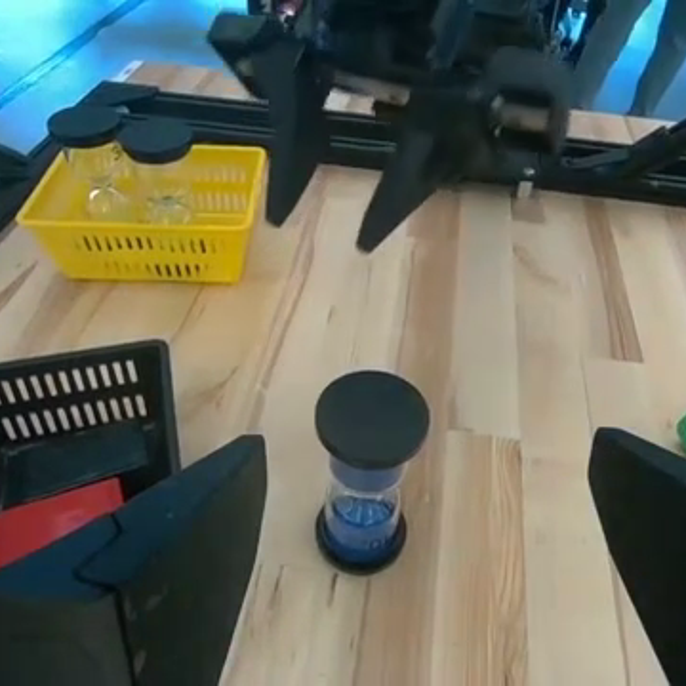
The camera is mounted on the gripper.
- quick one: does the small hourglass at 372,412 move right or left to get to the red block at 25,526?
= left
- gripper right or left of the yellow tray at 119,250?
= right
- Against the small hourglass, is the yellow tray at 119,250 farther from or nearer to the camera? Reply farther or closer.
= farther
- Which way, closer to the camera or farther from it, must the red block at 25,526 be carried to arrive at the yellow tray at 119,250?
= farther
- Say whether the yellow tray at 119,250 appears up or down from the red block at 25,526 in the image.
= up
